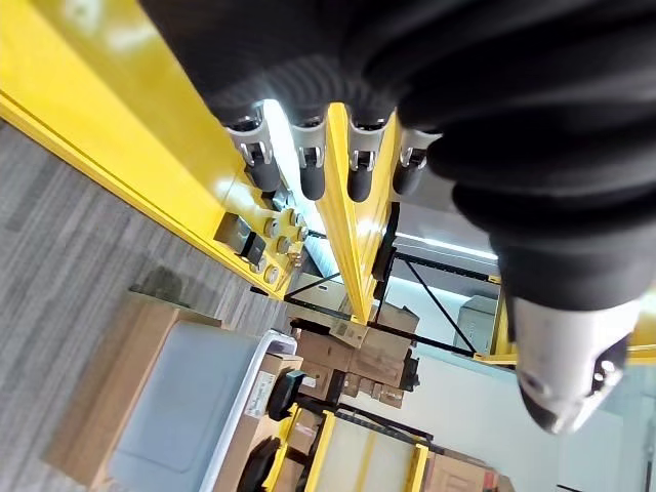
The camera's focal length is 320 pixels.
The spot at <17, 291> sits 71.8 centimeters from the camera.
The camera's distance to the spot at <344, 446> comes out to 280.2 centimeters.
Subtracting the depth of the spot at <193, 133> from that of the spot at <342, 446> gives 200.0 centimeters.
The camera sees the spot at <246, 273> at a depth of 128.4 centimeters.
